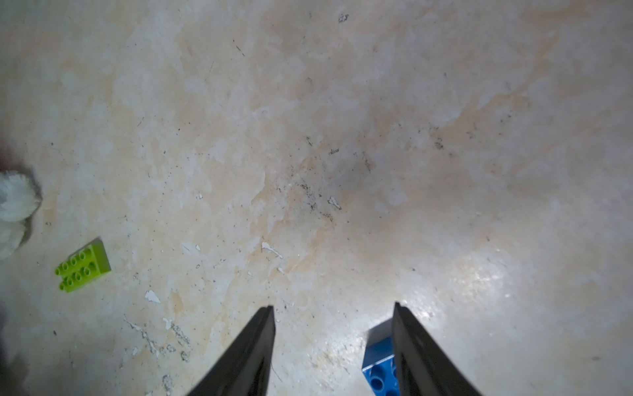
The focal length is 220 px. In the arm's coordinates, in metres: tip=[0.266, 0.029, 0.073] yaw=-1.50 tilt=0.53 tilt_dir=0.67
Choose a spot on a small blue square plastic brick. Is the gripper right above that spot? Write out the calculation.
Small blue square plastic brick: pixel (379, 365)
Where the gripper would land: (354, 267)
Offset right in the image ≈ 0.018 m
Offset up in the image ≈ -0.051 m
Image right, in the arm's axes = (cos(yaw), sin(yaw)) = (cos(-1.50), sin(-1.50)) = (0.071, -0.997)
Image up, in the arm's axes = (-sin(yaw), cos(yaw)) = (0.997, 0.071)
Move = offset right * image right + offset up * image up = 0.018 * (0.071, -0.997) + (-0.051) * (0.997, 0.071) = (-0.050, -0.022) m
New position = tip + move = (0.266, 0.029) + (-0.050, -0.022) = (0.216, 0.007) m
Length of the move = sqrt((-0.050)^2 + (-0.022)^2) = 0.055 m
Lined up (within 0.02 m)? 0.055 >= 0.02, so no
